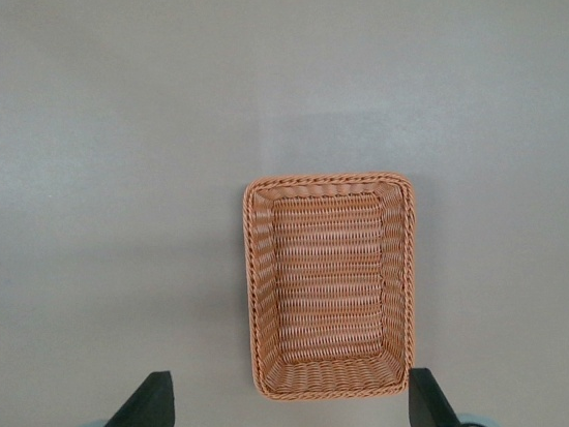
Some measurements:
Can you estimate how wide the basket at (330, 237) actually is?
A: 1621 mm B: 859 mm C: 241 mm D: 455 mm
-> C
